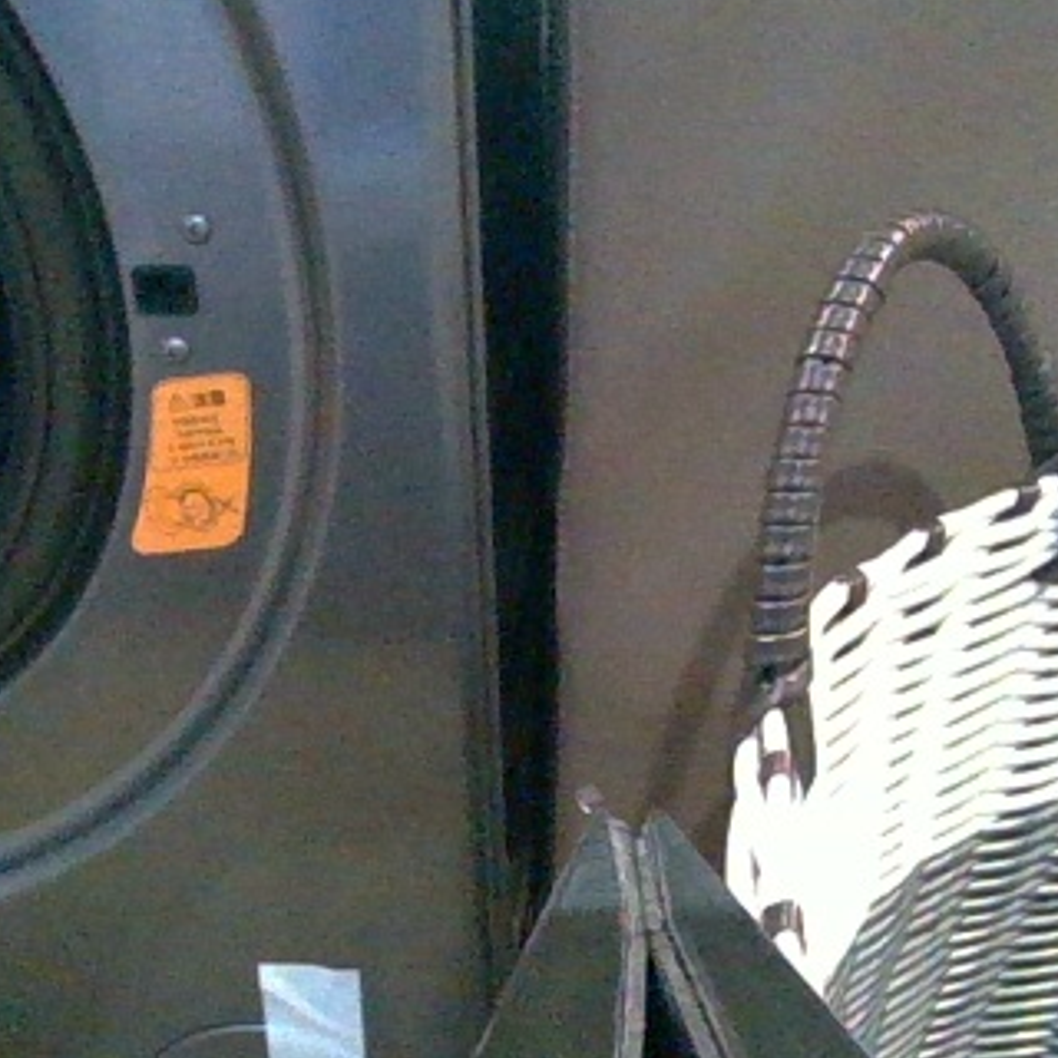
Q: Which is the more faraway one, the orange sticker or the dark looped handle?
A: orange sticker
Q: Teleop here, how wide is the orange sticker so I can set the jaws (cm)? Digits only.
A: 3.4
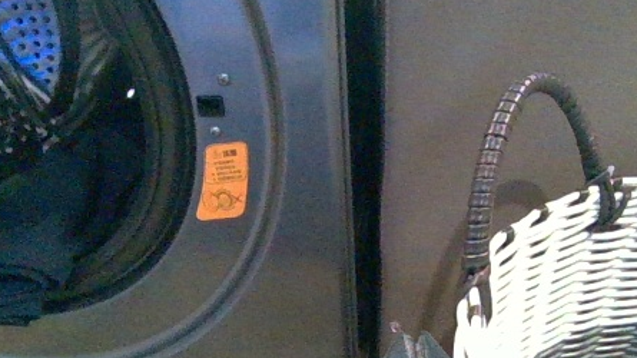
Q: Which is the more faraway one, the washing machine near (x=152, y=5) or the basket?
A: basket
